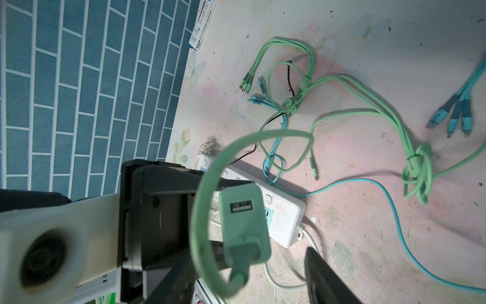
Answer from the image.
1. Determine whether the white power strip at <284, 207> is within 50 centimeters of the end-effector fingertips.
Yes
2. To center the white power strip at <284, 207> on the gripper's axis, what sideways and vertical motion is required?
Right by 6.7 centimeters; down by 11.8 centimeters
